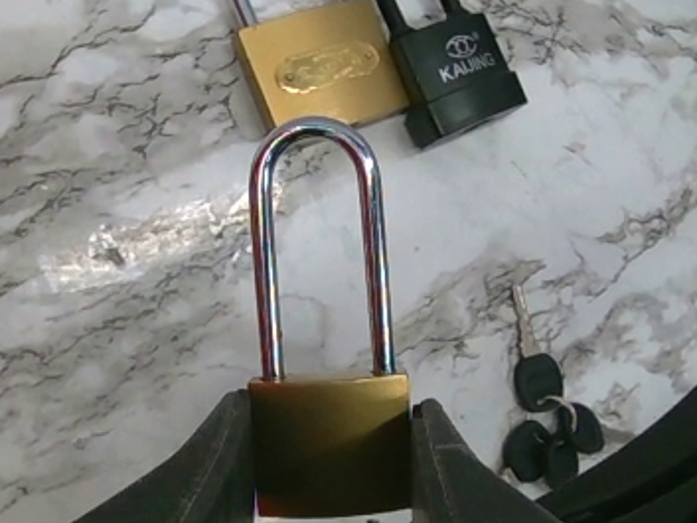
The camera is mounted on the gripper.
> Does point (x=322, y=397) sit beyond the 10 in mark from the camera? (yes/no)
no
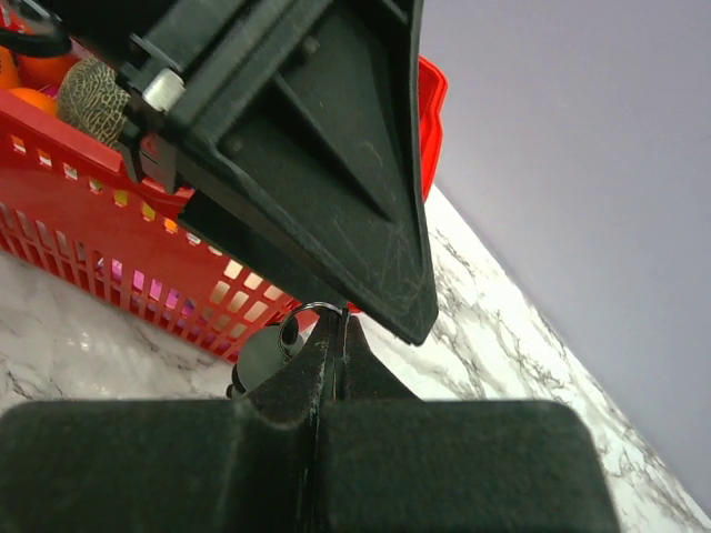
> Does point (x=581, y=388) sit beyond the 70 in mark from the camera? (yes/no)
no
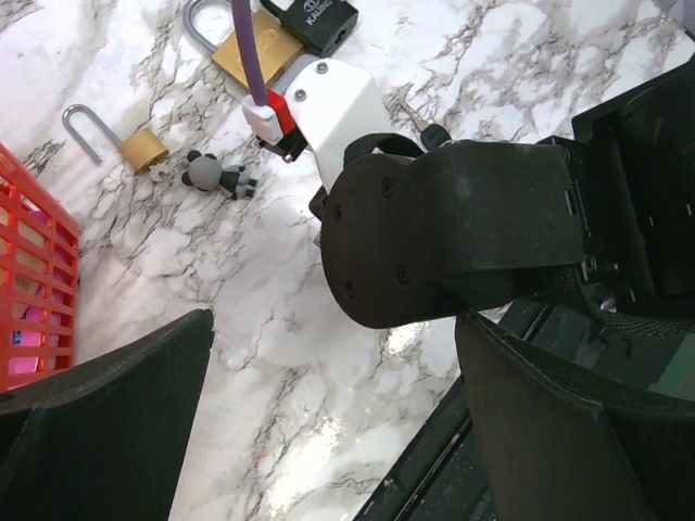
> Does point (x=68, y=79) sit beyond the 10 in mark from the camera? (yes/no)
yes
